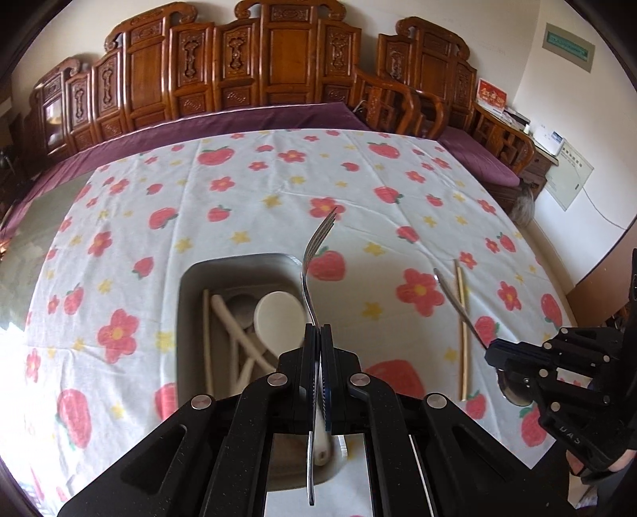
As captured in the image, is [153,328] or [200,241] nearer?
[153,328]

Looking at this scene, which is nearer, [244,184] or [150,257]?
[150,257]

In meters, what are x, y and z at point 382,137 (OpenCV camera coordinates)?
(0.171, -0.358, 0.571)

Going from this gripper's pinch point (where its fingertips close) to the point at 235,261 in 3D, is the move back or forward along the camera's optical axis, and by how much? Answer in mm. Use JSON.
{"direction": "forward", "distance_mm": 104}

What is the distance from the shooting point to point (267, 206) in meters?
0.356

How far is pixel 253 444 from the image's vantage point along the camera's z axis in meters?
0.050

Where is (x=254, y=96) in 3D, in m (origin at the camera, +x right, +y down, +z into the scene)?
(-0.300, -0.823, 0.911)

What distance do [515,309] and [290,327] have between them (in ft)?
1.146

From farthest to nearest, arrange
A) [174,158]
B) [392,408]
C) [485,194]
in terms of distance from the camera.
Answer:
[485,194], [174,158], [392,408]

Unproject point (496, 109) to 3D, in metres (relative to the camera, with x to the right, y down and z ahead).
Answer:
(1.217, -1.102, 1.051)

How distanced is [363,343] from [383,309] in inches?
2.01

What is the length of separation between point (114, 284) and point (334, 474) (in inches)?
13.37

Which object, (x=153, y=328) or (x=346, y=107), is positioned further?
(x=346, y=107)

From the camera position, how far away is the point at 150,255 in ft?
0.932

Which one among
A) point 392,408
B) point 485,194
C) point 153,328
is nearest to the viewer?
point 392,408

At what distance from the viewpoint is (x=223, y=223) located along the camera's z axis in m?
0.328

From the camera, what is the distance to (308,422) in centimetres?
6.7

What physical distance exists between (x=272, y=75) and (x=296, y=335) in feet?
3.843

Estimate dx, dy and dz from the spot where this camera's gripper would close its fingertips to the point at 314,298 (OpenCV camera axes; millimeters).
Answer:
(-3, -3, 144)

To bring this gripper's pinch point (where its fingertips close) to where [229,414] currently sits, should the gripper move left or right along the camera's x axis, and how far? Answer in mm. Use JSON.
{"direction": "left", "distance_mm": 30}

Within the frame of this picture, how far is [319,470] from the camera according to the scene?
0.162 metres

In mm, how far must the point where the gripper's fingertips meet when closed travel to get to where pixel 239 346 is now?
132

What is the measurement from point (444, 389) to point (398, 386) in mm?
59

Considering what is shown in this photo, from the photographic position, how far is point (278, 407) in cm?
7.1

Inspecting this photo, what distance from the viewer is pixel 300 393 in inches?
3.03

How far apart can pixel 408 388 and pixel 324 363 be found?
182mm

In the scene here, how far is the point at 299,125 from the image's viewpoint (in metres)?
0.801
